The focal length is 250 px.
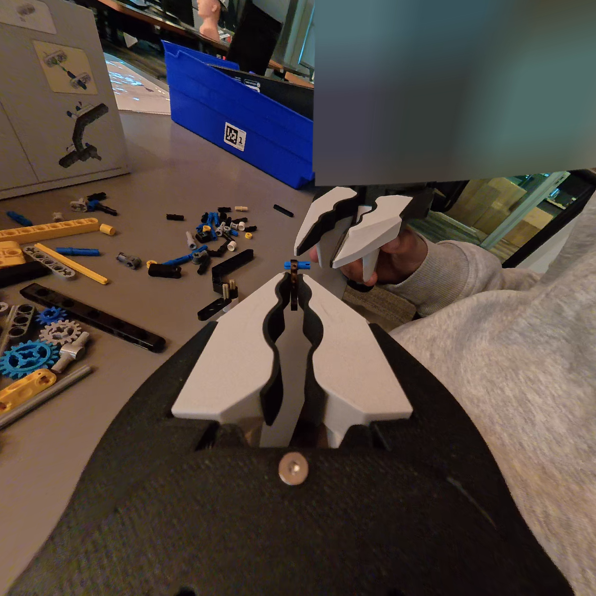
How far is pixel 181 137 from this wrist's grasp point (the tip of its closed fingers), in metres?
0.410

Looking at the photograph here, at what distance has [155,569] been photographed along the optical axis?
3.8 cm

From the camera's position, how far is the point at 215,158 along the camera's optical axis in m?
0.407

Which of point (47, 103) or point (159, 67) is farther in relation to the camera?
point (159, 67)

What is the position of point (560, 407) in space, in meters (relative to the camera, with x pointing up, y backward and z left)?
(-0.057, -0.129, -0.136)

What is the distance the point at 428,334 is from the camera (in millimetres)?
216

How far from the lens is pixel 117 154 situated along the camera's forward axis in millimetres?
265

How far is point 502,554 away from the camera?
0.131 ft

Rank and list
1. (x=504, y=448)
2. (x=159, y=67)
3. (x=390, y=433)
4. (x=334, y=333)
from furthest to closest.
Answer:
(x=159, y=67) > (x=504, y=448) > (x=334, y=333) > (x=390, y=433)

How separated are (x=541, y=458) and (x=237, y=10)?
14.504ft

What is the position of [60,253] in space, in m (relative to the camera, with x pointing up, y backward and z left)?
(0.032, -0.179, 0.170)

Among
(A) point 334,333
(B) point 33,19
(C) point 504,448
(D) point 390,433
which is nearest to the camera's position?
(D) point 390,433

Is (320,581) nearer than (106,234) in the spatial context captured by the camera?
Yes

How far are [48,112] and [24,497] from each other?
270 millimetres

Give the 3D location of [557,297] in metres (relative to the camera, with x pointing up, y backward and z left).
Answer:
(0.000, -0.163, -0.169)

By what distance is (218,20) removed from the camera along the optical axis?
221.1cm

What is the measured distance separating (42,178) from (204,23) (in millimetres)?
3085

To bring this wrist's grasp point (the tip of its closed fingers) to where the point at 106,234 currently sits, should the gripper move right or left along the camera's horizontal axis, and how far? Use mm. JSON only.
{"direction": "left", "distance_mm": 162}

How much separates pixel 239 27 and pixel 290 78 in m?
0.878

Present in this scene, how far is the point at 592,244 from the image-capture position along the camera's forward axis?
0.173 m

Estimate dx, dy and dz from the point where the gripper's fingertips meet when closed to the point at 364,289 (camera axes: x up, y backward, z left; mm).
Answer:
(-4, -139, -77)

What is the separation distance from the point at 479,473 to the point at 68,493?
0.151 metres

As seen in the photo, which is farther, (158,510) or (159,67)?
(159,67)

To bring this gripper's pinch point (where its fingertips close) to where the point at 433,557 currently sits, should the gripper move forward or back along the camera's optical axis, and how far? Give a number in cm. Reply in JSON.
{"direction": "back", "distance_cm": 11.3}

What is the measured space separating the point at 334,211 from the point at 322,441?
160 millimetres

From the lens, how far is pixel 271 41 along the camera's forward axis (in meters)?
2.007

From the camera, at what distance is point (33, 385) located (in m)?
0.118
